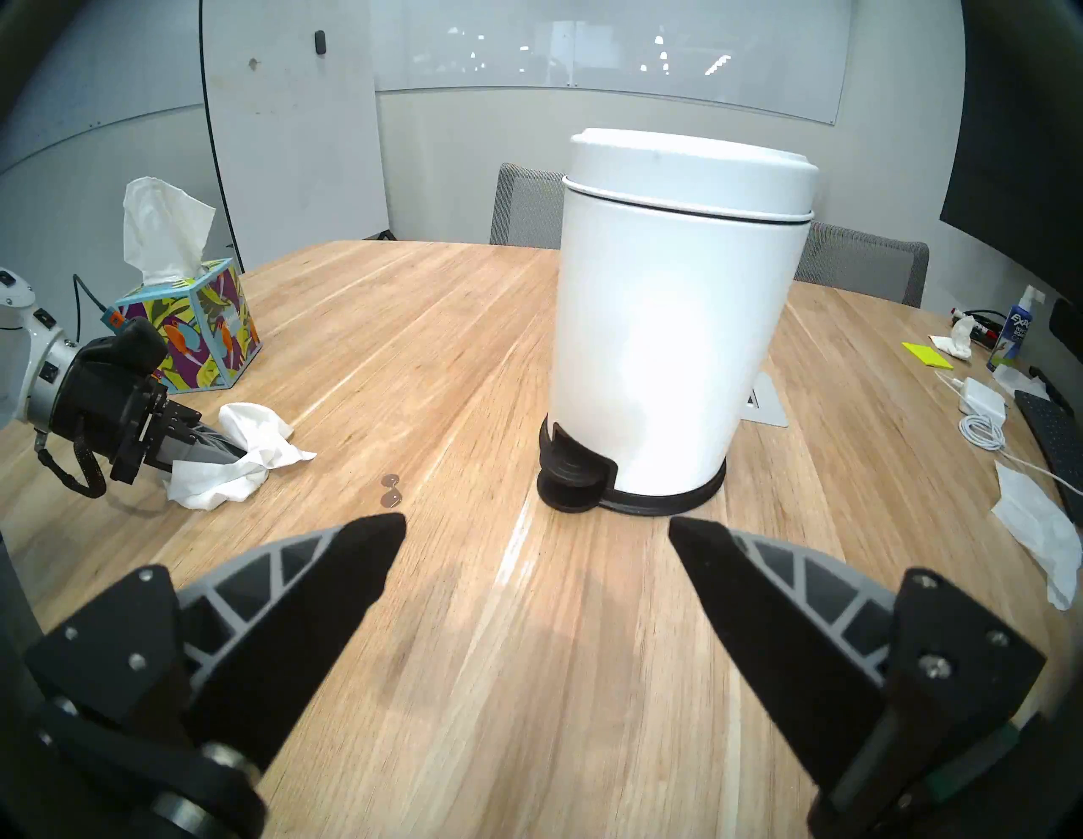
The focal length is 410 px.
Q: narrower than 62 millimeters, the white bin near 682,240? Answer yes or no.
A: No
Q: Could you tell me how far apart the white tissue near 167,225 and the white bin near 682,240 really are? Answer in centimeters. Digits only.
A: 53.0
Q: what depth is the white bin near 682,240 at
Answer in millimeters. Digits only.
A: 216
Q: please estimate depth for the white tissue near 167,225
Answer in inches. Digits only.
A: 15.0
